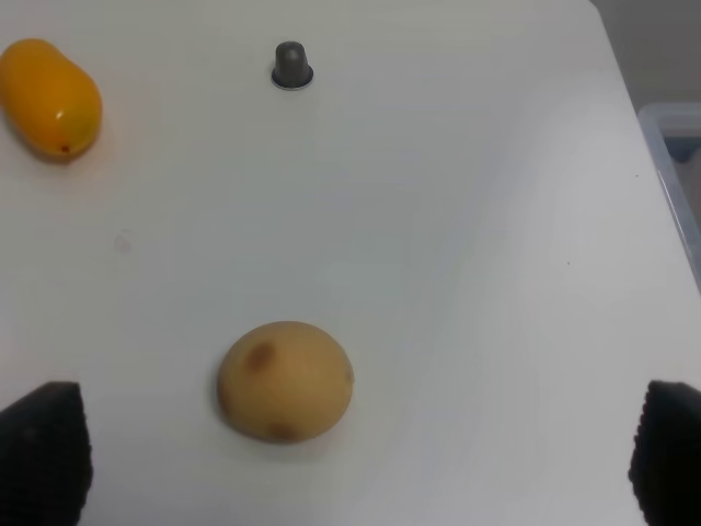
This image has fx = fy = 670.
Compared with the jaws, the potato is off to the left.
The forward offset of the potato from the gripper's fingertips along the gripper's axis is 19.9 centimeters.
